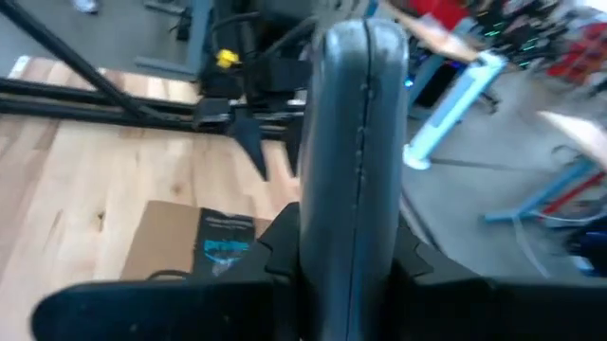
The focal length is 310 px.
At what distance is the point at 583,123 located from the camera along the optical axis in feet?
7.84

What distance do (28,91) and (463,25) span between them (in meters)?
3.28

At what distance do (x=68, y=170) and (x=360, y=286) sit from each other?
0.56m

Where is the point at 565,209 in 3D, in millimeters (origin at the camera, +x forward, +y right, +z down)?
(2939, 2541, 401)

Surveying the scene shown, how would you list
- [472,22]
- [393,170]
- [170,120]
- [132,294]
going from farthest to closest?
[472,22] → [170,120] → [393,170] → [132,294]

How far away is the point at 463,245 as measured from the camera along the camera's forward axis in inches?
79.96

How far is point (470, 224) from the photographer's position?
222.5 cm

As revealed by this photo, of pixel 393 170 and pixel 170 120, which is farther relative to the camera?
pixel 170 120

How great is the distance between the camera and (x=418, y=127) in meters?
2.93

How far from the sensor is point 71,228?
41.7cm

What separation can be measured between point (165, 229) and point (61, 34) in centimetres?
219.2

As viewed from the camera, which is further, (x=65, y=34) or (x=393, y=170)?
(x=65, y=34)

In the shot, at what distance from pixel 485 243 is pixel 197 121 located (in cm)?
234.2

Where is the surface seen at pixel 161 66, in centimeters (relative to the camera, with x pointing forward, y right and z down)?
(203.4, -92.8, -67.4)

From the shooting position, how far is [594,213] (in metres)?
2.83

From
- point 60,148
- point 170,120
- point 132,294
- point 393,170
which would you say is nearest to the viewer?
point 132,294

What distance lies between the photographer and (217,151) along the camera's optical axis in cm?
63.1

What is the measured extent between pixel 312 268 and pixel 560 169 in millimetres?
4748

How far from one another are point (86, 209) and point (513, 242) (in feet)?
8.81

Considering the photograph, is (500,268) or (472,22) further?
(472,22)

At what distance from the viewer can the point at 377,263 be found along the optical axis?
0.07m

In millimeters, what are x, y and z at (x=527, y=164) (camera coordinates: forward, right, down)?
(3384, 2504, -44)

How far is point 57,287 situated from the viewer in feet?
1.19
